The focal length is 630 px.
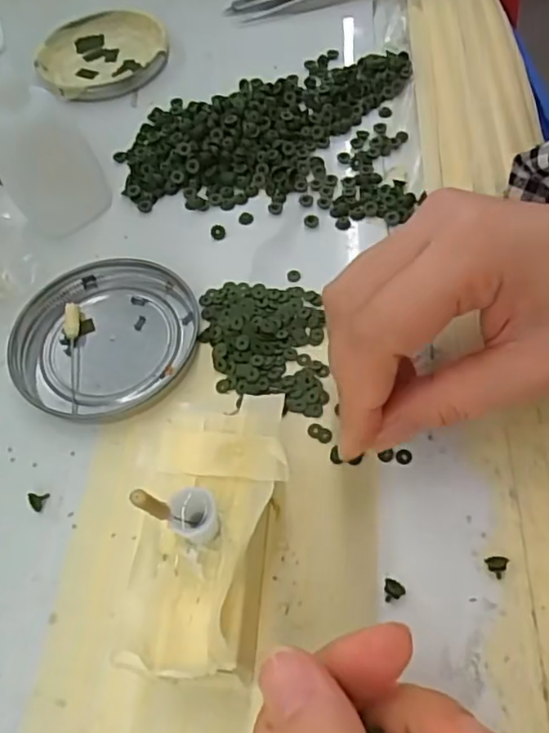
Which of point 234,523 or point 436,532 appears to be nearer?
point 234,523

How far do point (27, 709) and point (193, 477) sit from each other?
0.090m

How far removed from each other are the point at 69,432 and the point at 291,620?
114mm

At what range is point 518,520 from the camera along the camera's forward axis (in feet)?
0.718

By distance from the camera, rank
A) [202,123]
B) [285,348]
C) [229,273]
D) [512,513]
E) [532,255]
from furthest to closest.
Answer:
[202,123], [229,273], [285,348], [512,513], [532,255]

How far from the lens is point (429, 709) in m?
0.149

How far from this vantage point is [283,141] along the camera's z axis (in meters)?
0.322

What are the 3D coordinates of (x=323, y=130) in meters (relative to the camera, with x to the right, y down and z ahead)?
(0.026, -0.125, 0.328)

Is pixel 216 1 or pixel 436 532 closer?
pixel 436 532

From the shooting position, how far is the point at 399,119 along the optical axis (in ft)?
1.097

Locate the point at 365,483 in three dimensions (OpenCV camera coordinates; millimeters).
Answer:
(34, 43, 233)

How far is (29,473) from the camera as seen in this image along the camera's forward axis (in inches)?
9.88

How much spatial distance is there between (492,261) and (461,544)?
0.100 m

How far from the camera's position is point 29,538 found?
0.237 meters

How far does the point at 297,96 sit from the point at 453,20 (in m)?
0.112

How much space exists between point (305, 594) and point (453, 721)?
3.07 inches

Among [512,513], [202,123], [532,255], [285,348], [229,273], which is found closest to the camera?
[532,255]

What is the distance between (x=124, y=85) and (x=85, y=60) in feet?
0.156

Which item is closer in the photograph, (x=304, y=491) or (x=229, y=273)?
(x=304, y=491)

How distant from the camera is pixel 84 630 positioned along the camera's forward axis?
0.716ft

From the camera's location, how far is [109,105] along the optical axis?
370 mm

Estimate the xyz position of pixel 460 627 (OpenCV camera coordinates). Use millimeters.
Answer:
(60, 84, 205)

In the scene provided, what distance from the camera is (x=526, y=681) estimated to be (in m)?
0.195
